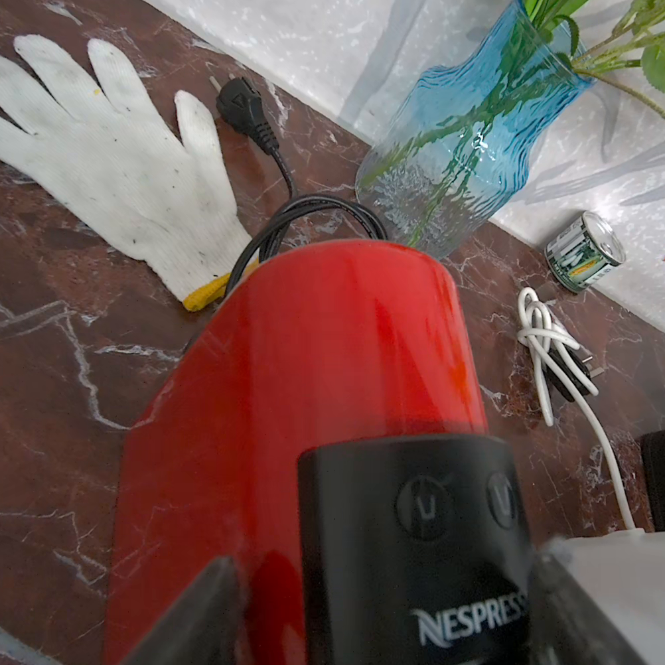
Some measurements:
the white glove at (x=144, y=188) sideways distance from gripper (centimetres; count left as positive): +16.2
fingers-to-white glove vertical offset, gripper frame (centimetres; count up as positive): +2.9
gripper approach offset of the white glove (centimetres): 24.9
